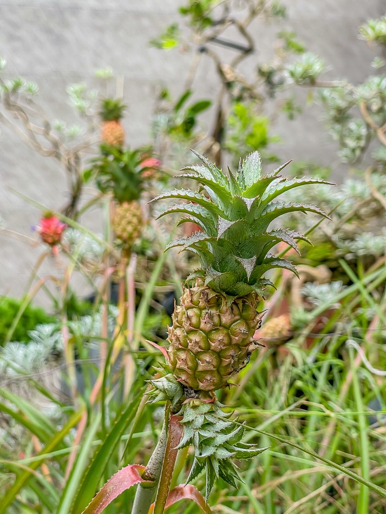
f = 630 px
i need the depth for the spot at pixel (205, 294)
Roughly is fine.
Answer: 15 inches
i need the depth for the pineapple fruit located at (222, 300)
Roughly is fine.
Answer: 15 inches
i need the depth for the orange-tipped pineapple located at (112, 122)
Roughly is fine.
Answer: 37 inches
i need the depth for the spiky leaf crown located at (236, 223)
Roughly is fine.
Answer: 15 inches
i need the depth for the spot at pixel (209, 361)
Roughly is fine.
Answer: 15 inches
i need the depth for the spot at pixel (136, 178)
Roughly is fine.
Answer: 30 inches
